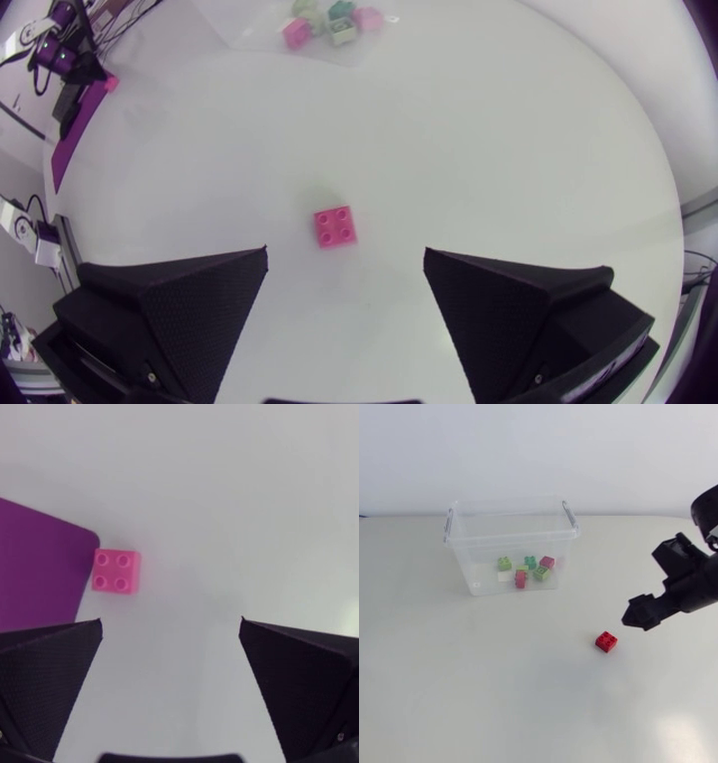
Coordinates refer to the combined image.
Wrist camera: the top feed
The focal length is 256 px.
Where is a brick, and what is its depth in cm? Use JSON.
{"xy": [335, 226], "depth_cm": 21.5}
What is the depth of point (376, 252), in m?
0.22
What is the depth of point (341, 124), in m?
0.27
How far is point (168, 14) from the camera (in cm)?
45.0
